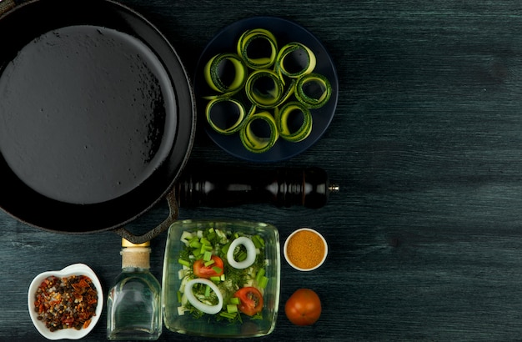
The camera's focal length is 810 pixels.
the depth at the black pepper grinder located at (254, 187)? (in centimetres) 102.6
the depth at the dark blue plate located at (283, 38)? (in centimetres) 103.2
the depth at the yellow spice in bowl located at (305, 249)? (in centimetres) 105.7
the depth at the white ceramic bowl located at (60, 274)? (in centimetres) 106.0
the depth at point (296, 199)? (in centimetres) 102.6
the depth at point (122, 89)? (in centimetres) 98.8
